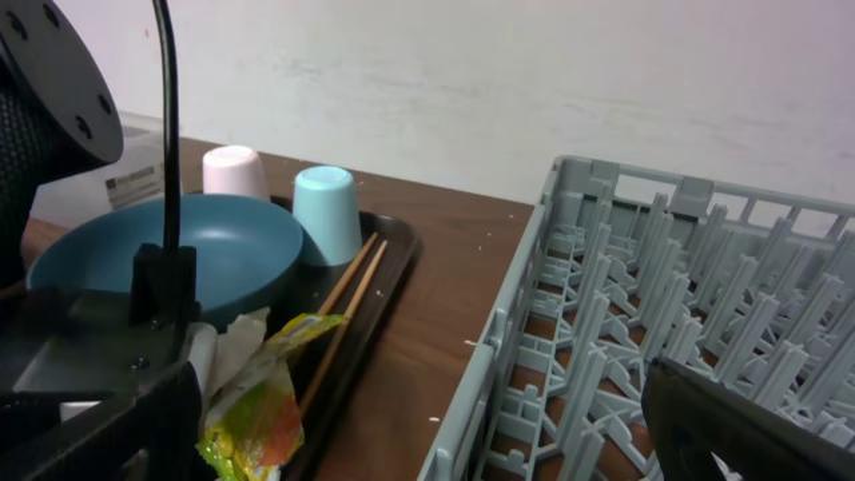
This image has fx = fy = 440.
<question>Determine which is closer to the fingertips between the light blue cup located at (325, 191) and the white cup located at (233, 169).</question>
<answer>light blue cup</answer>
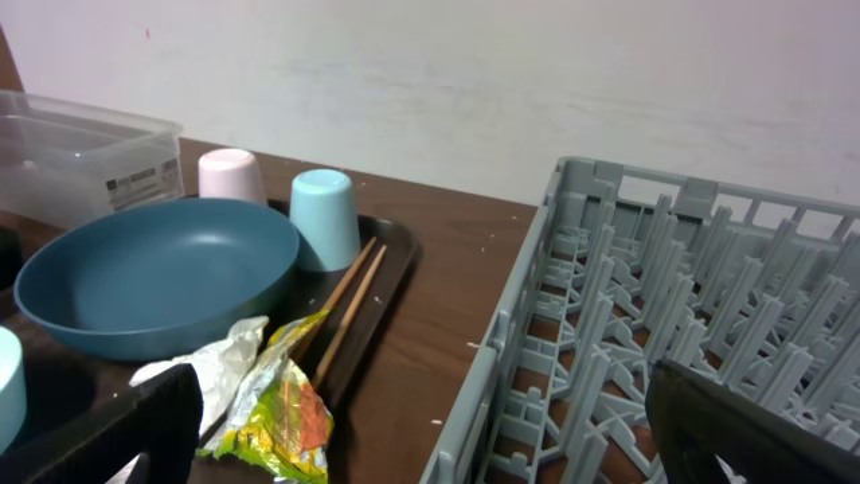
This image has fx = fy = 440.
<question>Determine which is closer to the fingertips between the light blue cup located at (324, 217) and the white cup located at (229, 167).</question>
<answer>light blue cup</answer>
